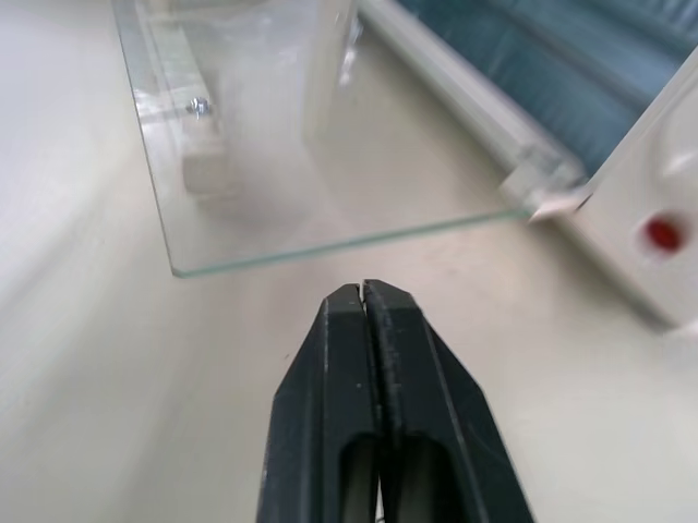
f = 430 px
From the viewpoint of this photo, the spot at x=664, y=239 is 15.9 centimetres away.
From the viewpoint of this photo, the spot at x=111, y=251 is 17.9 centimetres away.
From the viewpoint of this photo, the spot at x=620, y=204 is 17.1 centimetres away.
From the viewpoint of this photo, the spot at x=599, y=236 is 17.9 centimetres away.
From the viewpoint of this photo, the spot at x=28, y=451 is 12.6 centimetres away.
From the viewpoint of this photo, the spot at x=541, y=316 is 18.9 centimetres away.
